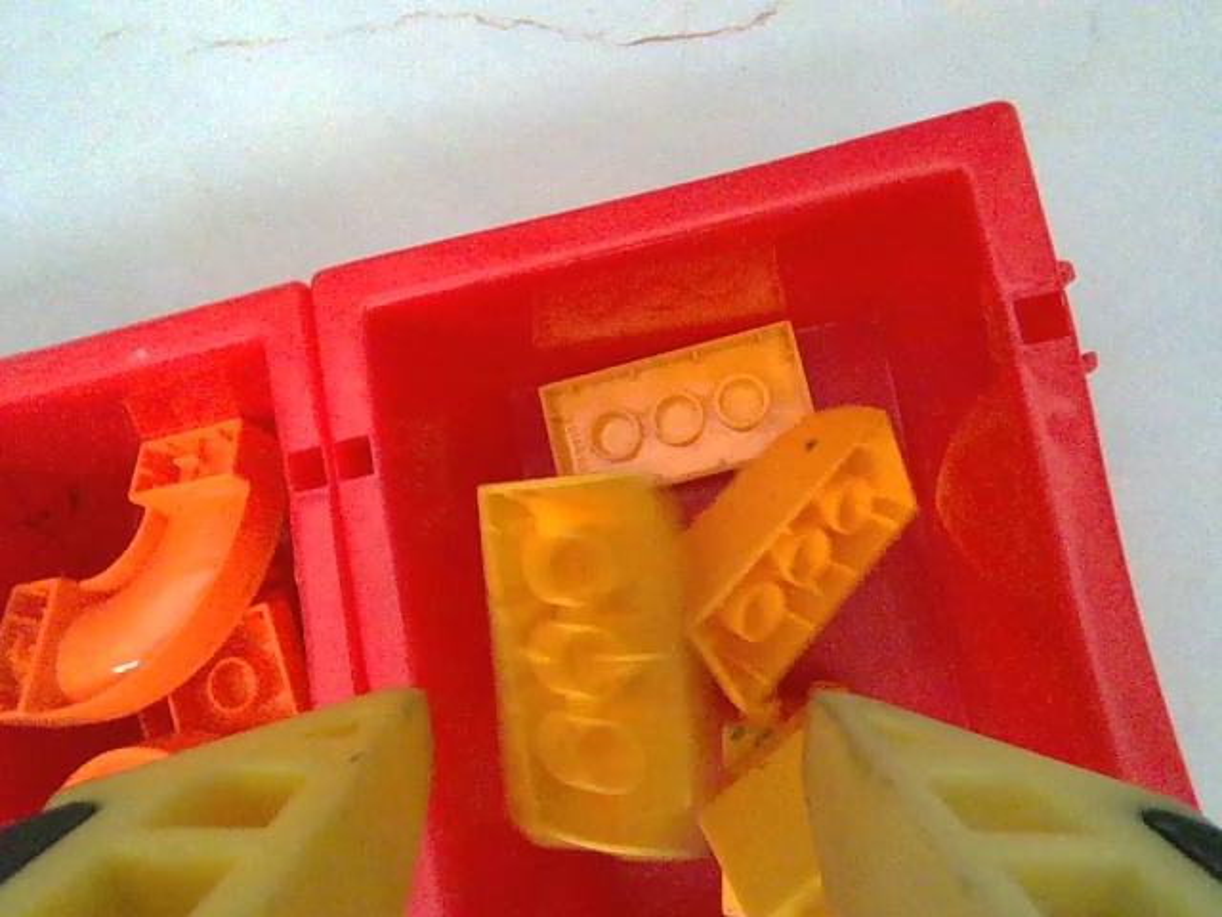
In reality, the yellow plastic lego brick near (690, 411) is 1.2 inches wide.
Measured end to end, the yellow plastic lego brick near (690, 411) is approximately 2.5 inches.
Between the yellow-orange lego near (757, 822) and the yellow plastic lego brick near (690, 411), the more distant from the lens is the yellow plastic lego brick.
